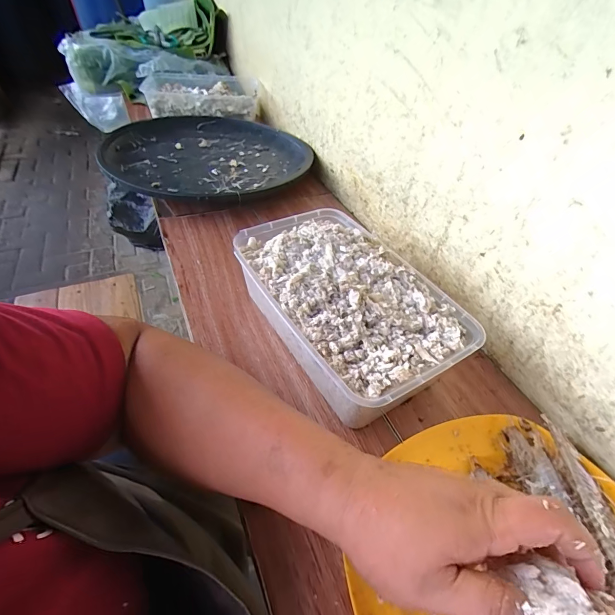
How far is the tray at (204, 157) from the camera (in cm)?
67.9
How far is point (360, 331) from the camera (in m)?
0.340
